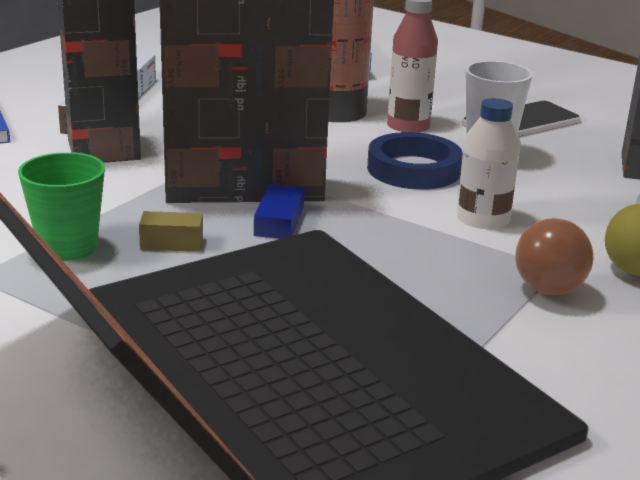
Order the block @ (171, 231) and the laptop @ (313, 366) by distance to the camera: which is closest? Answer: laptop
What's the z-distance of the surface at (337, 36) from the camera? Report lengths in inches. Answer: 48.5
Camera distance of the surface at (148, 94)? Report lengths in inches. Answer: 52.9
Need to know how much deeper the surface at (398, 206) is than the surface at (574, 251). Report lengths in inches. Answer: 7.5
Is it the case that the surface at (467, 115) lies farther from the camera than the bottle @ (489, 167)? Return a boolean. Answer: True
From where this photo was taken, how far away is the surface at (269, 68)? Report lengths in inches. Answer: 39.7
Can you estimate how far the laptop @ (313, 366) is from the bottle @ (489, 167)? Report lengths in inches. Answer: 12.6
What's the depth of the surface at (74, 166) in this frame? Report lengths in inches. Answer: 38.3
